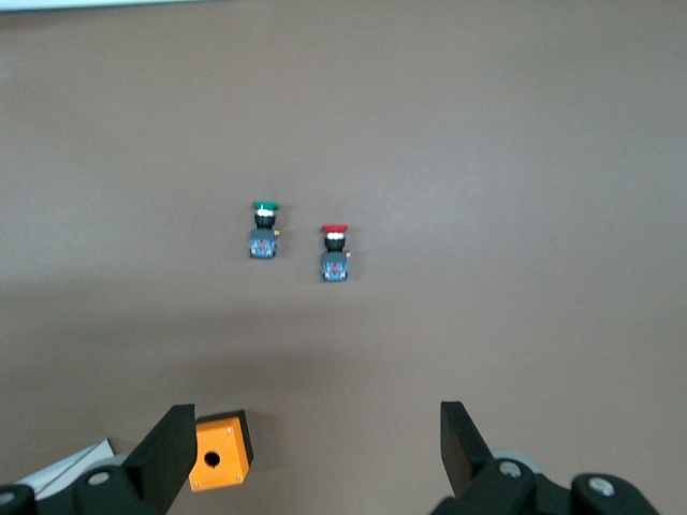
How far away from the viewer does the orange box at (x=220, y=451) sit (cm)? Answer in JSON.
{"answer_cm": 55.3}
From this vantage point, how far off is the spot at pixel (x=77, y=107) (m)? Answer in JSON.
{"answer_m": 0.609}
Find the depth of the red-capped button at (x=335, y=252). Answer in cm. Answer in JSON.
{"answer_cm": 58.1}
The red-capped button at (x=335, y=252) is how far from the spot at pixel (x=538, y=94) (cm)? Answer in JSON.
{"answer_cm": 37.2}
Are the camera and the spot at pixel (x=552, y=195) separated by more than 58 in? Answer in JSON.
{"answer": false}
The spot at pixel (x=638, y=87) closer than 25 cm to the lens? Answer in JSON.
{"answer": false}
